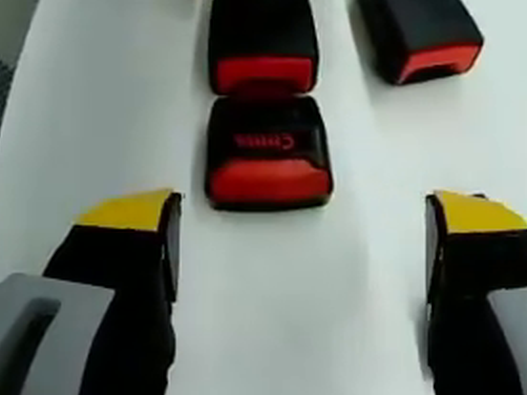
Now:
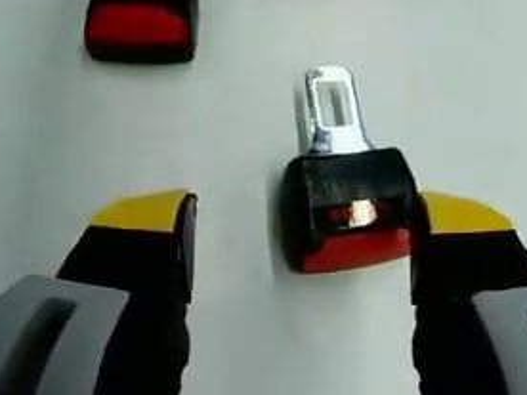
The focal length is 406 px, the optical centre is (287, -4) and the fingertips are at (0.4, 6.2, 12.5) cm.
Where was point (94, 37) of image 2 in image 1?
[222, 191]
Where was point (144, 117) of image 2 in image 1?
[282, 264]
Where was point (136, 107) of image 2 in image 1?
[271, 255]
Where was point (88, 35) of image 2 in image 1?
[211, 184]
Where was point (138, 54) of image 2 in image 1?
[271, 204]
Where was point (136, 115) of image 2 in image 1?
[273, 263]
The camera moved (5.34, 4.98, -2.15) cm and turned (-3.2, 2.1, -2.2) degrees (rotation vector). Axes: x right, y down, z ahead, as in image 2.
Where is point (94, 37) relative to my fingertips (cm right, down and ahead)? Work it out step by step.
Match in image 1: (222, 191)
Lens distortion: too large to triangulate
Depth by eye ≈ 16.7 cm
Right of the camera ≈ -8.7 cm
Down from the camera ≈ 1.8 cm
Offset = (right, down, depth) - fingertips = (-8.7, 1.8, 16.7) - (0.4, 6.2, 12.5) = (-9.1, -4.4, 4.2) cm
Between the fingers? no
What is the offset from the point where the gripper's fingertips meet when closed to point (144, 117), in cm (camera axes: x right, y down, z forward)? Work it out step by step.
Match in image 1: (282, 264)
Lens distortion: too large to triangulate
Depth by eye ≈ 17.0 cm
Right of the camera ≈ -6.5 cm
Down from the camera ≈ 5.5 cm
Offset = (right, down, depth) - fingertips = (-6.5, 5.5, 17.0) - (0.4, 6.2, 12.5) = (-6.9, -0.7, 4.5) cm
Between the fingers? no
